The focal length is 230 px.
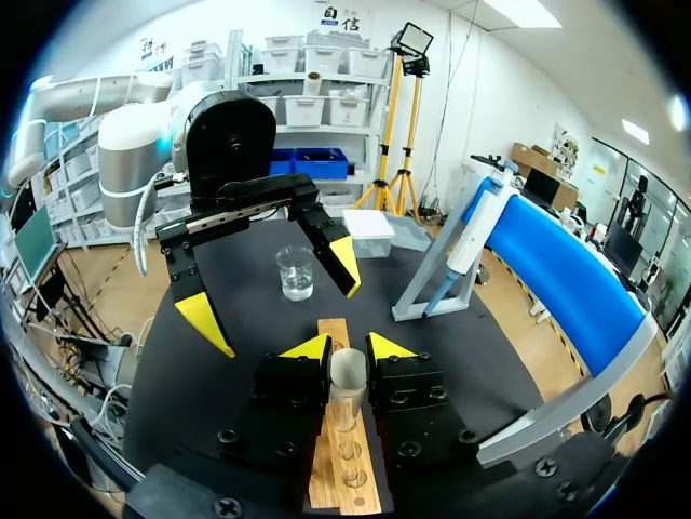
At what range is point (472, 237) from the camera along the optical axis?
0.757 feet

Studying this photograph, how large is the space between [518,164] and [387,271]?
315.3cm

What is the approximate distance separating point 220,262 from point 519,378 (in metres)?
0.673

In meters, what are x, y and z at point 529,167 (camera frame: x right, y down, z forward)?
(2.393, -1.148, 2.181)

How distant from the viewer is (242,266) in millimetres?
478

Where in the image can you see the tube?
(348, 377)

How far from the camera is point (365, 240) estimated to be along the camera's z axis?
1.681 ft

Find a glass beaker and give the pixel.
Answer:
(294, 270)

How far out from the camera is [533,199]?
1.382 metres

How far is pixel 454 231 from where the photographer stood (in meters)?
0.295

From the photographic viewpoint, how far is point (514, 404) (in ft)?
0.772

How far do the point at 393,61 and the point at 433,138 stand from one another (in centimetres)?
112.1

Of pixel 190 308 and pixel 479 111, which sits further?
pixel 479 111

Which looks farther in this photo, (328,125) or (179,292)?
(328,125)

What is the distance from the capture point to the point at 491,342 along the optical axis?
0.349 m

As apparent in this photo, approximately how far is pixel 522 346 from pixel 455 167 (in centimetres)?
211.4

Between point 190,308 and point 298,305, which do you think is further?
point 298,305

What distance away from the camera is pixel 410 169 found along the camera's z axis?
2350mm

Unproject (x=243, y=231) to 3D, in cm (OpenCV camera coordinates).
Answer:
(-30.3, -6.0, 59.5)
